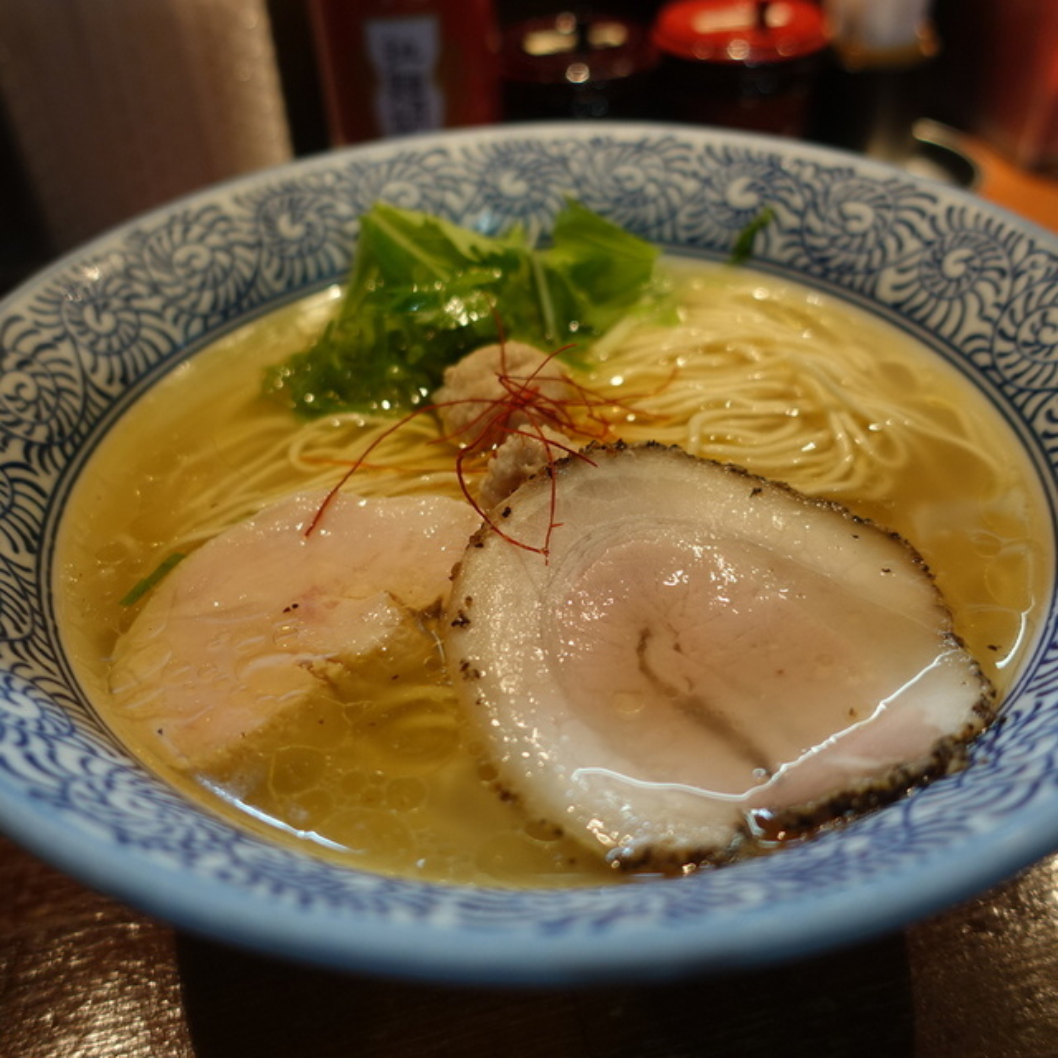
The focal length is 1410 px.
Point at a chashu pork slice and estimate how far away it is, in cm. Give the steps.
Pixel: (700, 653)
Edge pixels: (447, 624), (992, 698)
Size in the image = sqrt((992 - 447)^2 + (698 - 624)^2) = 550 px
Actual size: about 8.9 cm
Depth = focal length * actual size / size in the image = 1410 * 8.9 / 550 = 22.8 cm
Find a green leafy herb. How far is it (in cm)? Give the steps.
Pixel: (460, 305)
Edge pixels: (268, 371), (655, 248)
Size in the image = sqrt((655 - 268)^2 + (371 - 248)^2) = 406 px
Actual size: about 8.8 cm
Depth = focal length * actual size / size in the image = 1410 * 8.8 / 406 = 30.6 cm
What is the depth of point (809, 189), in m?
0.308
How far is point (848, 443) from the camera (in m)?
0.280
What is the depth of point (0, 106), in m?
0.359
